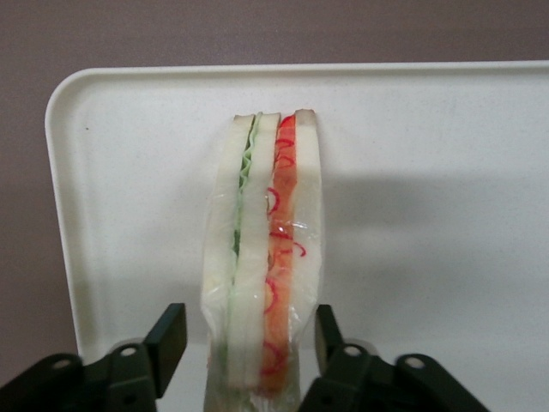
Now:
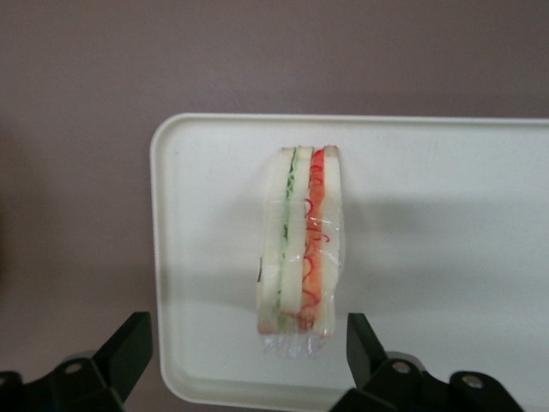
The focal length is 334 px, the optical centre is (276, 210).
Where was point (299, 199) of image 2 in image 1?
[259, 189]
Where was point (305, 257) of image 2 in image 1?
[267, 280]
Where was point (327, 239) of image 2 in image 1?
[301, 252]
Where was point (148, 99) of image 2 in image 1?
[37, 50]
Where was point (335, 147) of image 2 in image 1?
[312, 111]
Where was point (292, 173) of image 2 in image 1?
[248, 152]
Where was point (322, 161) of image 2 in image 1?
[292, 132]
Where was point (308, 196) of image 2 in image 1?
[272, 185]
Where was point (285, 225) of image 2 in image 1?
[236, 231]
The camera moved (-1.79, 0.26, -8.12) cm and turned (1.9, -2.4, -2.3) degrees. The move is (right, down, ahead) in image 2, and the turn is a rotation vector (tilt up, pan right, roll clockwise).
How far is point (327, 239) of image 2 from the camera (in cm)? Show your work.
Match in image 1: (301, 252)
Lens distortion: small
Corrected for the turn = (301, 252) rotated by (-1.9, 2.4, 2.3) degrees = (313, 265)
Shift in y = 265 − 239 = 26 px
Pixels from centre = 265 − 210 = 55 px
Depth = (focal length × move down − pixels from centre × move ahead) ÷ shift = (334 × 0.26 − 55 × (-8.12)) ÷ 26 = (86.84 − (-446.6)) ÷ 26 = 533.44 ÷ 26 = 20.5 cm
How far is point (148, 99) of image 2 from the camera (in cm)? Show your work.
Match in image 1: (37, 50)
Lens distortion: small
Corrected for the turn = (37, 50) rotated by (-1.9, 2.4, 2.3) degrees = (67, 59)
Shift in x = 67 − 148 = -81 px
Pixels from centre = 67 − 276 = -209 px
Depth = (focal length × move right − pixels from centre × move ahead) ÷ shift = (334 × (-1.79) − (-209) × (-8.12)) ÷ (-81) = (-597.86 − 1697.08) ÷ (-81) = -2294.94 ÷ (-81) = 28.3 cm
